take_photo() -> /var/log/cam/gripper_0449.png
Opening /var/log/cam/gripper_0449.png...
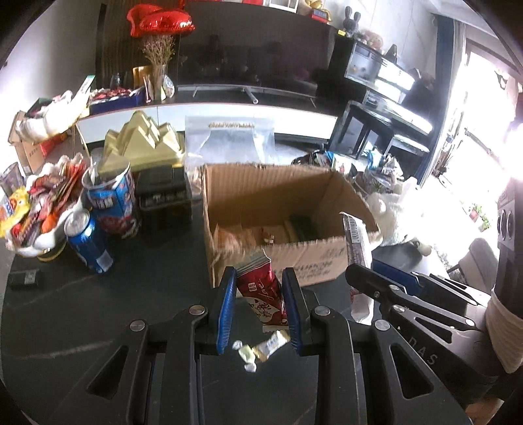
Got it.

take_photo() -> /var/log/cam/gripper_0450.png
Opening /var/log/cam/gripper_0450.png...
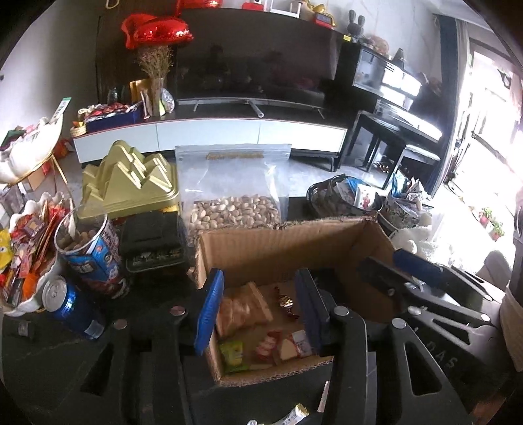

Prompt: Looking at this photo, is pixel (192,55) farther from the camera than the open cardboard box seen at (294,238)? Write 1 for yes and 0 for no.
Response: 1

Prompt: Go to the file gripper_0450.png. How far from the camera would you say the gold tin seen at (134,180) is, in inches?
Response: 11.0 inches

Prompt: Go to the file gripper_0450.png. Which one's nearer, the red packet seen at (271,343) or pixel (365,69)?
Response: the red packet seen at (271,343)

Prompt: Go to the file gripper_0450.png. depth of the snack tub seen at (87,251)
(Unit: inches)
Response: 7.1 inches

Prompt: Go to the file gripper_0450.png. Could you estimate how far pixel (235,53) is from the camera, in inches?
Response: 39.3 inches

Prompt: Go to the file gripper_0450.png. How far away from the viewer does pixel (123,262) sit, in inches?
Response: 9.8 inches

